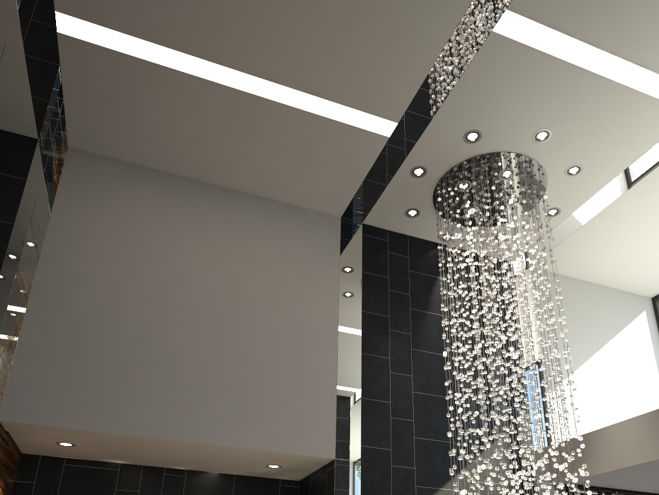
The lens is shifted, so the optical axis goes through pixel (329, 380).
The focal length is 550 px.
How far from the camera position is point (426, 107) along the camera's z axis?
5.49m

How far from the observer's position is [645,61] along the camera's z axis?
496 centimetres

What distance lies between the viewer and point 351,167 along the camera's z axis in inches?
247

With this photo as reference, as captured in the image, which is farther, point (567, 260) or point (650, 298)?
point (650, 298)

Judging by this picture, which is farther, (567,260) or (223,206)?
(567,260)

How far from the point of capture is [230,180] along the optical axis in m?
6.51

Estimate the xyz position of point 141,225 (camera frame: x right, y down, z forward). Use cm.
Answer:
(-206, -169, 607)

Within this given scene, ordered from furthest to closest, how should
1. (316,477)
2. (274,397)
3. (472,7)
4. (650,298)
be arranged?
(650,298) → (316,477) → (274,397) → (472,7)

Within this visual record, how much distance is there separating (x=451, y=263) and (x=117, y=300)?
360 centimetres

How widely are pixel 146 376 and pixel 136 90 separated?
9.11 feet

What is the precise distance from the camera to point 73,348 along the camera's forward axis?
538cm

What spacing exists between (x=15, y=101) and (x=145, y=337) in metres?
2.67

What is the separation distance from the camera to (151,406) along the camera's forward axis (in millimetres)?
5445

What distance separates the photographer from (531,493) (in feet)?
21.8

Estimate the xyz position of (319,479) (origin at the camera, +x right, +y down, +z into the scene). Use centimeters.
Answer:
(-11, 112, 632)

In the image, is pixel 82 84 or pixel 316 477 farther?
pixel 316 477

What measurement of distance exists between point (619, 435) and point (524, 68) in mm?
3847

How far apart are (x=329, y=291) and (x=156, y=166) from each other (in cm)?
242

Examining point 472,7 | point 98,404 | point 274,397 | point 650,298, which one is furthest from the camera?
point 650,298

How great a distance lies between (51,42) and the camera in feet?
16.2

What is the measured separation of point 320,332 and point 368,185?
182cm

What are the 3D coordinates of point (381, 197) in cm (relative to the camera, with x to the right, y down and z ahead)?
(63, -222, 672)

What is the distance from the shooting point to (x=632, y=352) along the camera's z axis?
26.7 feet
